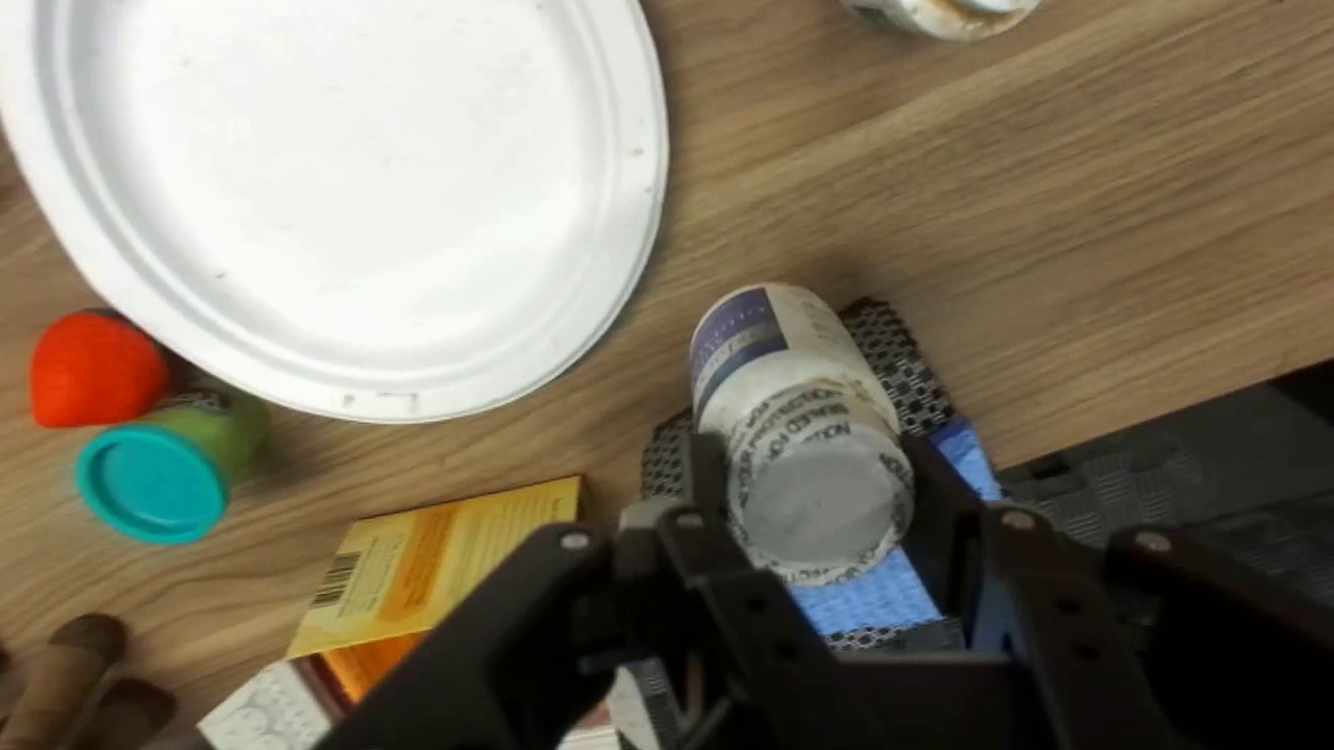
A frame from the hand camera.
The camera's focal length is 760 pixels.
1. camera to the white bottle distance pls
168 mm
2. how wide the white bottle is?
38 mm
